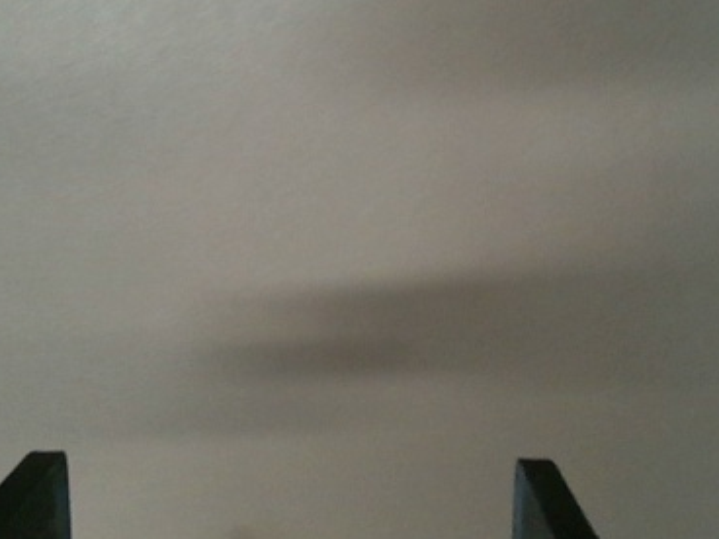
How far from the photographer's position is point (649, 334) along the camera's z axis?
0.683 feet

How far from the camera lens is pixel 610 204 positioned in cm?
19.7

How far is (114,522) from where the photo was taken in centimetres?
24.5

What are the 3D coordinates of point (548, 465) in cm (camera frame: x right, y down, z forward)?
(3.6, 3.7, 14.9)

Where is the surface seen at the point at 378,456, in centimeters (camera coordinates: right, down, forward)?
(0.5, 5.5, 22.9)

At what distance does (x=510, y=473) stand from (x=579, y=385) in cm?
3.4

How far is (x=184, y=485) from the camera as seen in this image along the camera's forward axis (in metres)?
0.24

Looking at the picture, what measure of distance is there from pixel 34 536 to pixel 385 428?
0.363ft

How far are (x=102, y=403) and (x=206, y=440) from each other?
3.4 cm

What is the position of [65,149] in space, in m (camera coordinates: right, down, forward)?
(-0.083, -0.034, 0.208)

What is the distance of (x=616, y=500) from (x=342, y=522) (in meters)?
0.08

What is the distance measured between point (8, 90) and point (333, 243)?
0.327 ft

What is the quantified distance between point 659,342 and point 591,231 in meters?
0.04

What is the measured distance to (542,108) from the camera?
19.1cm

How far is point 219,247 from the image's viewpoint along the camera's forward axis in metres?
0.21

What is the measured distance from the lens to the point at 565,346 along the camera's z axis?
212 millimetres

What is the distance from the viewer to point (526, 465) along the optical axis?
150 mm

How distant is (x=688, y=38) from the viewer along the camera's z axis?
181 millimetres
